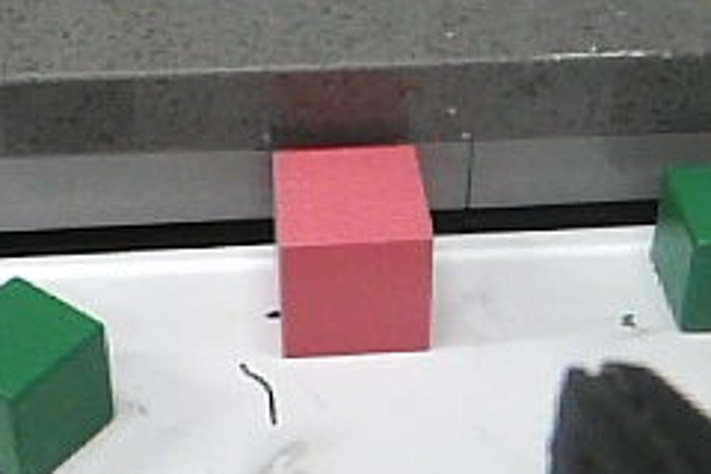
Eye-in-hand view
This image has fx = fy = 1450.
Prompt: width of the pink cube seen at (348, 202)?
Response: 5.7 centimeters.

